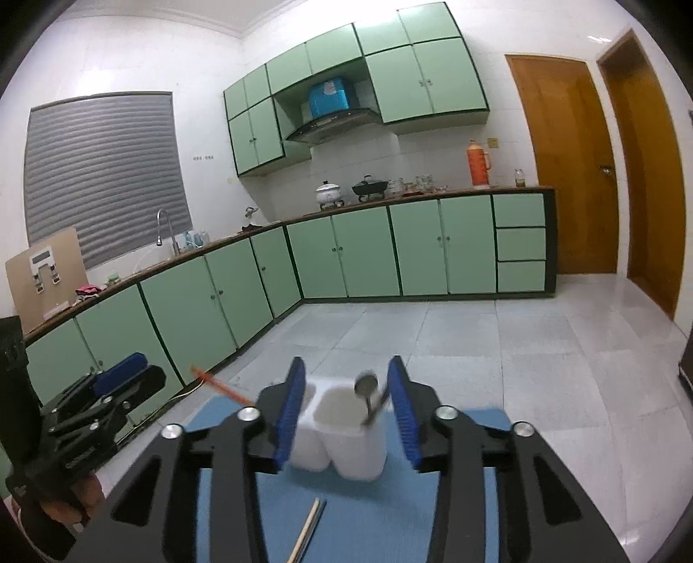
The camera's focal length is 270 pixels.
the metal spoon at pixel (368, 396) distance from lens	28 centimetres.
the holder at pixel (342, 438)/pixel (348, 98) farther from lens	Pixel (348, 98).
pixel (453, 475) depth	6 centimetres.
further back: pixel (471, 436) or pixel (137, 179)	Pixel (137, 179).
front-most of pixel (549, 309), pixel (279, 139)	Pixel (549, 309).
